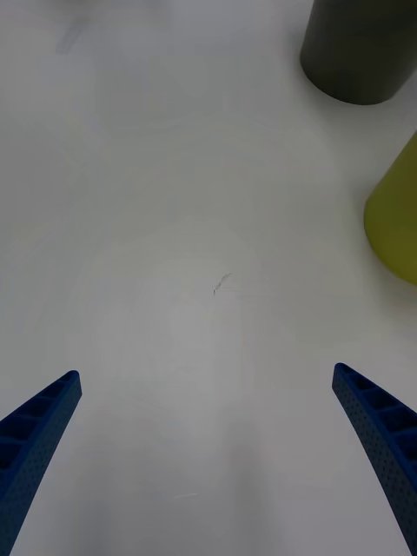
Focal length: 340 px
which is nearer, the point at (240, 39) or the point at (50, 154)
point at (50, 154)
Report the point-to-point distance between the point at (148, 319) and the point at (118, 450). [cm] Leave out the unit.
11.9
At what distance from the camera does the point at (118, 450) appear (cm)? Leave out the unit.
29.0
